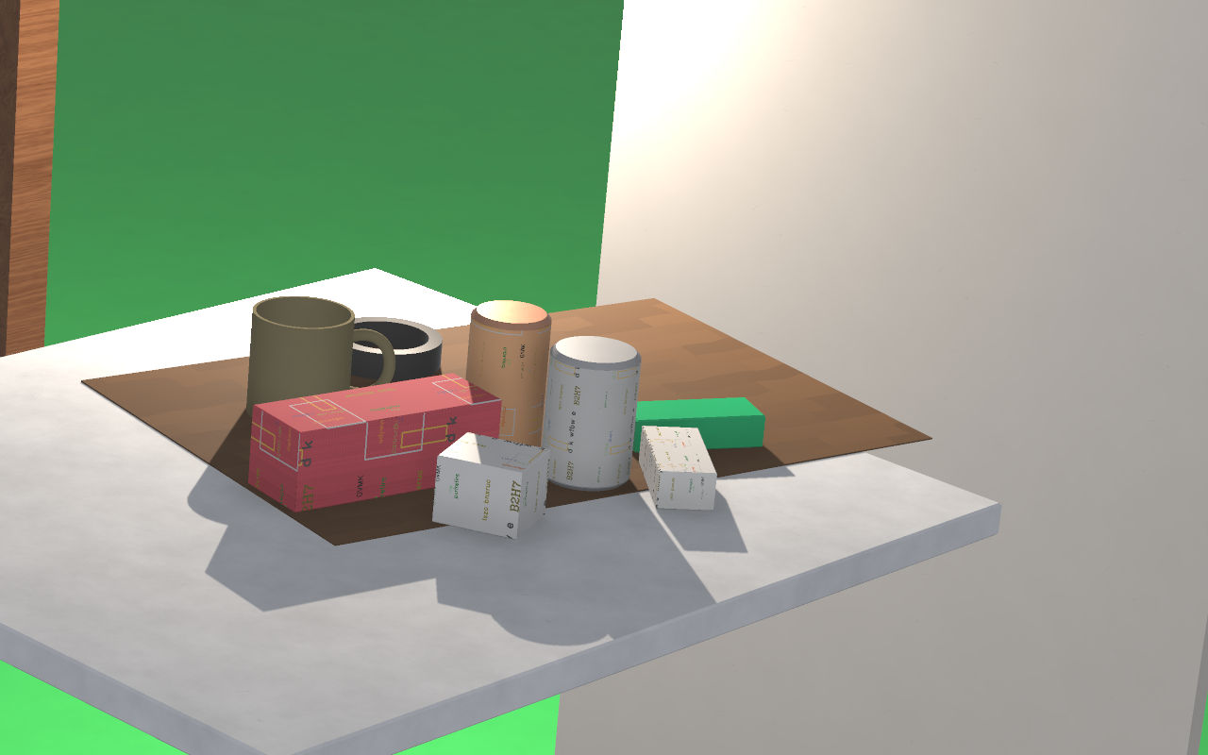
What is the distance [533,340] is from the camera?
10.515 ft

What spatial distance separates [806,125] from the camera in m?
3.759

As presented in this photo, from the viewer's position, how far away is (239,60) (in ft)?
22.910

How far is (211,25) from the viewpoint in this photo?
7202 millimetres

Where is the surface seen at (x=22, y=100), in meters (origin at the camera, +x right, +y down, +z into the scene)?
(-0.654, -0.311, 4.445)

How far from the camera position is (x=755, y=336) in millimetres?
3853

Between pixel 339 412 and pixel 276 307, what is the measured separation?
22.1 cm

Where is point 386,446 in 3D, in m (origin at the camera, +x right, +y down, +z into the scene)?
(-0.172, 0.055, 3.128)

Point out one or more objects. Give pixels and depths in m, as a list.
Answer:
- mug [305,349]: 3.249 m
- block [707,417]: 3.303 m

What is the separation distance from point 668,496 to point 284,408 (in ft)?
1.037

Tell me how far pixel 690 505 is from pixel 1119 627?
0.616m

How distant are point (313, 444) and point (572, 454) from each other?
0.738ft

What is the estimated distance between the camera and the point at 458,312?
141.78 inches

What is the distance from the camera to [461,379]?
126.82 inches

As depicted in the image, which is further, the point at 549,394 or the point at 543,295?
the point at 543,295

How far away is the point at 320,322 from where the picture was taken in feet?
10.909

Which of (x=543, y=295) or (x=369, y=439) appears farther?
(x=543, y=295)

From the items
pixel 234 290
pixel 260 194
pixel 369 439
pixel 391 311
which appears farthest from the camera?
pixel 260 194
